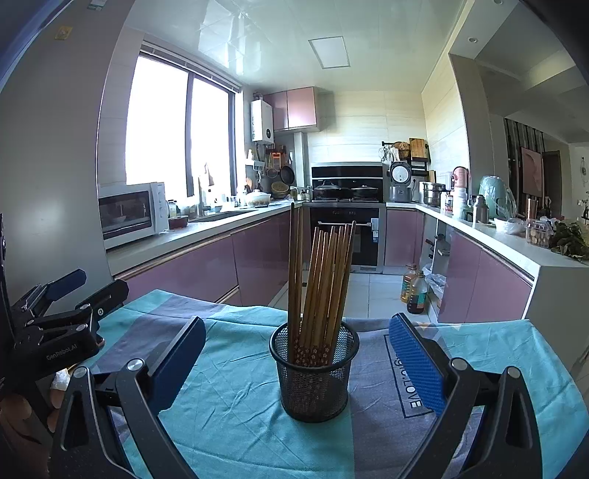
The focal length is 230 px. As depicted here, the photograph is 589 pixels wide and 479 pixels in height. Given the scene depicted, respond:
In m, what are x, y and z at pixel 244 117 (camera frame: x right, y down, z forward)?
(-0.579, -1.530, 2.137)

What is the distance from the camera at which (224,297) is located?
3.756 ft

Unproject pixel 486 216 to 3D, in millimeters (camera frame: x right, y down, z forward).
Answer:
(1083, -222, 937)

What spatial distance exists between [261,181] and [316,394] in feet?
8.567

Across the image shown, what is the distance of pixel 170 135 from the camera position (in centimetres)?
139.5

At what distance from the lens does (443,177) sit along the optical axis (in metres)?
1.890

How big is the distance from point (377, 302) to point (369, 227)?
82.8cm

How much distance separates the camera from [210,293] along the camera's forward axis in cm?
103.2

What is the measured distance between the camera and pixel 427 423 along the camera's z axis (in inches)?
6.81

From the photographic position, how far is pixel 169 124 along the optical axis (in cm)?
135.1

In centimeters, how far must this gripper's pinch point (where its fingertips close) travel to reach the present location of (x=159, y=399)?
8.9

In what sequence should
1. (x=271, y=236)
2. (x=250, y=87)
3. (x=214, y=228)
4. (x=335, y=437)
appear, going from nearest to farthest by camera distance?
1. (x=335, y=437)
2. (x=214, y=228)
3. (x=271, y=236)
4. (x=250, y=87)

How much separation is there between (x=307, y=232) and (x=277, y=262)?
0.741 m

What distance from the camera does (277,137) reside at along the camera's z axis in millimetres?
2726

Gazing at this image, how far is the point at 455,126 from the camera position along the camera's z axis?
1.337 meters

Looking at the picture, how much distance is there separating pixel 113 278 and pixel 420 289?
6.150 ft

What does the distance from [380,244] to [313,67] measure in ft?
6.652

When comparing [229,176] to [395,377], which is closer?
[395,377]

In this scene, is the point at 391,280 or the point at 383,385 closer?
the point at 383,385

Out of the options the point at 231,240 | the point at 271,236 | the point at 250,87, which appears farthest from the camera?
the point at 250,87

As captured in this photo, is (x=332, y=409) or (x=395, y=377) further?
(x=395, y=377)

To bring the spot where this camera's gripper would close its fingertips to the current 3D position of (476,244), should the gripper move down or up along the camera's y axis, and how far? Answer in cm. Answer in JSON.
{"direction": "up", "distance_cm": 8.6}

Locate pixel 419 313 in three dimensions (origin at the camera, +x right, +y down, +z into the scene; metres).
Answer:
(0.981, 0.465, 1.581)

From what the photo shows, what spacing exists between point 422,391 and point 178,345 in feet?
0.325

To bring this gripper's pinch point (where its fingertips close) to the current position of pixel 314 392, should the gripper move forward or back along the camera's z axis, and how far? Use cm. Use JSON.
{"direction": "forward", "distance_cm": 5.9}

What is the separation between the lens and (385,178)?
242.7 cm

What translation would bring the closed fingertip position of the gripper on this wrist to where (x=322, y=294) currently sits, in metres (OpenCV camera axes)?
(0.028, 0.006, 0.115)
